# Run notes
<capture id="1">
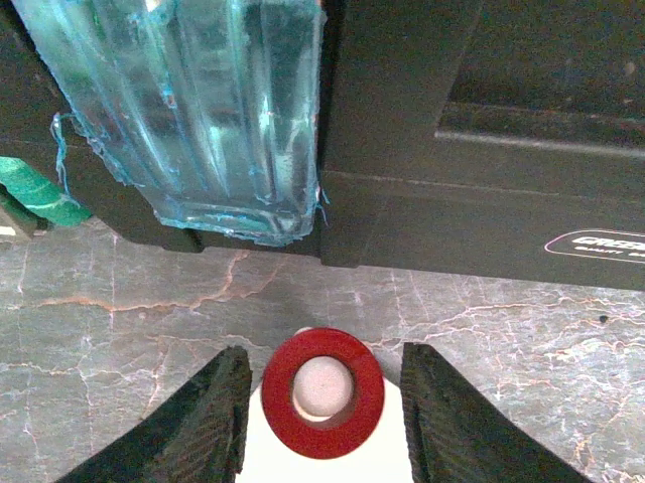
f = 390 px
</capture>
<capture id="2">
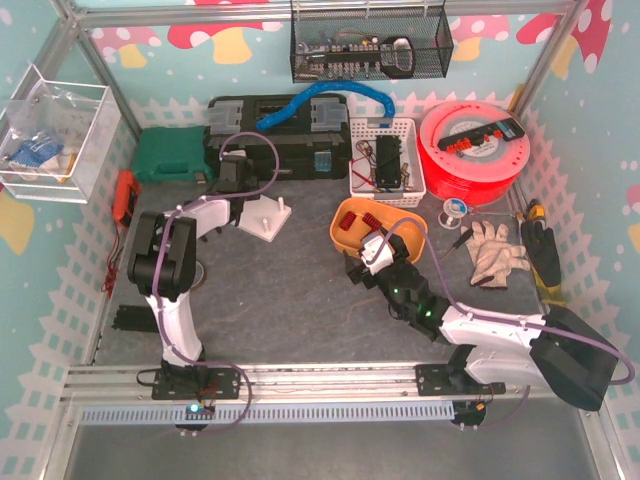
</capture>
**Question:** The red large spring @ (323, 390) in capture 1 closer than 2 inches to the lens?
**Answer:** No

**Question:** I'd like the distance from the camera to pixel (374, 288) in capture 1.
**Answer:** Estimated at 7.0 inches.

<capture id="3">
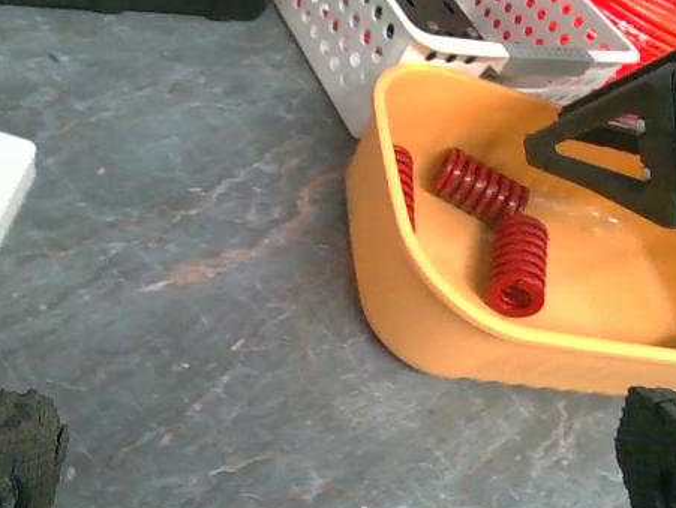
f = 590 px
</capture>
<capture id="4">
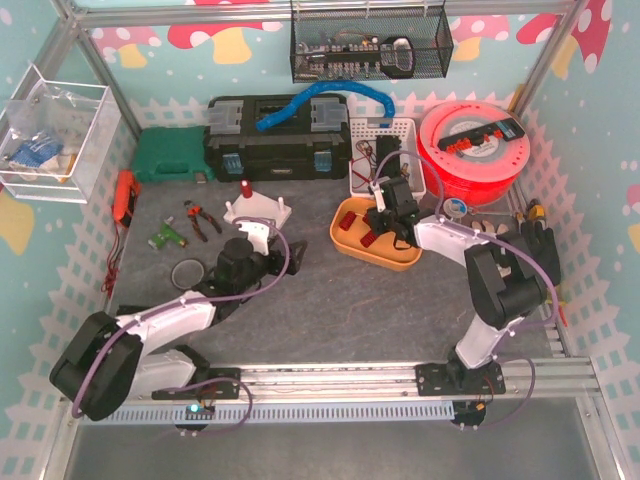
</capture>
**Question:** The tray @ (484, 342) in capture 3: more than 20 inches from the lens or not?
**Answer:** No

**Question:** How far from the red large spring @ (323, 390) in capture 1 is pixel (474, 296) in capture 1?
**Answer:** I get 4.3 inches.

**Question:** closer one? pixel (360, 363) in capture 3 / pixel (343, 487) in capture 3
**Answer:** Pixel (343, 487) in capture 3, by the look of it.

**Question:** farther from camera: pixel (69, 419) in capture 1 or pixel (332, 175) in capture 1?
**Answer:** Pixel (69, 419) in capture 1, by depth.

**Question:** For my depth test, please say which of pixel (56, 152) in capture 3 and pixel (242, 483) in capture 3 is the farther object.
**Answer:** Pixel (56, 152) in capture 3, it's more distant.

